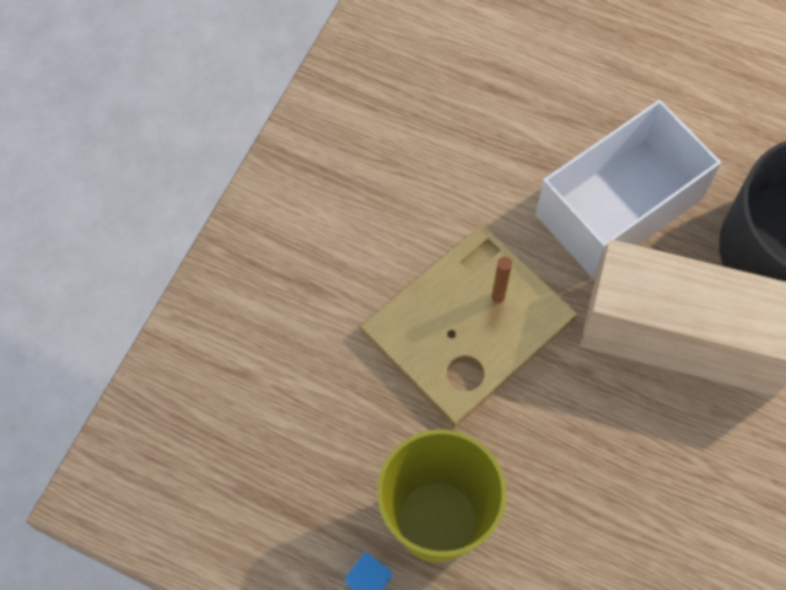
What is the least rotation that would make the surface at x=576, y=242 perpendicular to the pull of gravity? 90°
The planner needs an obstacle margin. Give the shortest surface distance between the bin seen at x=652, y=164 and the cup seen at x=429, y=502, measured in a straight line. 0.180 metres
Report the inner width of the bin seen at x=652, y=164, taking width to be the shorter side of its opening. 0.064 metres
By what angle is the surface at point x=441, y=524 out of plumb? 90°
